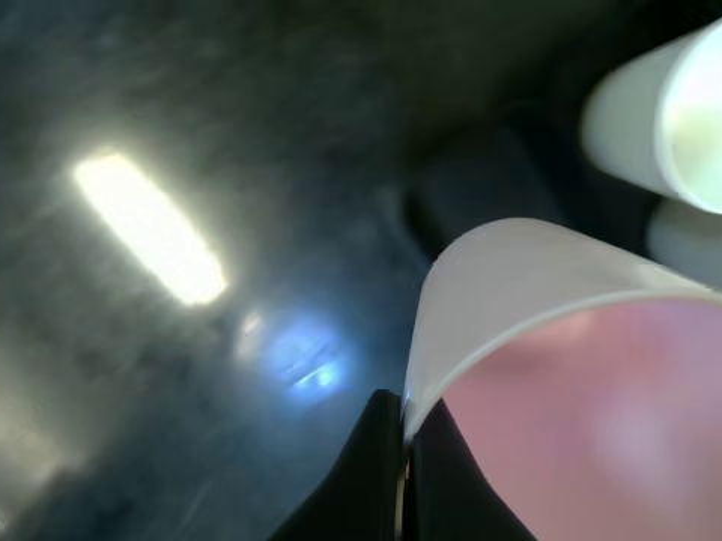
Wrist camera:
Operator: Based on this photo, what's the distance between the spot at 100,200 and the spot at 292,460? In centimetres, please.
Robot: 18.0 centimeters
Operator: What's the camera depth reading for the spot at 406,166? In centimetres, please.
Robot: 26.1 centimeters
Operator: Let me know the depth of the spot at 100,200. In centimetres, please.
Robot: 25.0 centimeters
